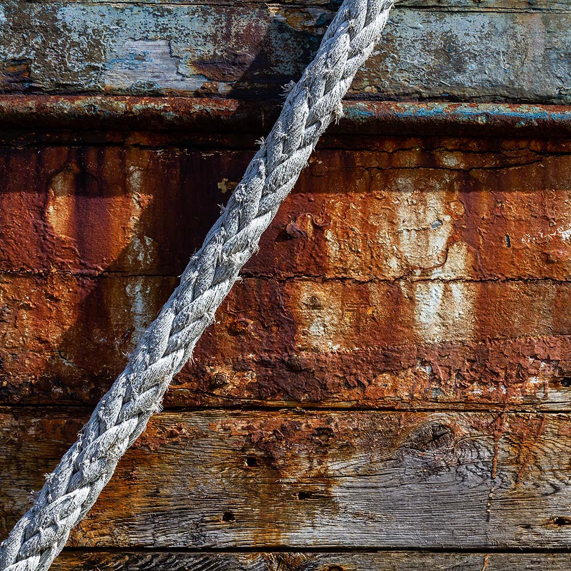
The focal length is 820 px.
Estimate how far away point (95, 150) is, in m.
0.837
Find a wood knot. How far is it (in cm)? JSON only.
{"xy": [431, 438], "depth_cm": 84.2}
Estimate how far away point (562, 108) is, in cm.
83.3
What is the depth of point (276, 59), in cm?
84.1
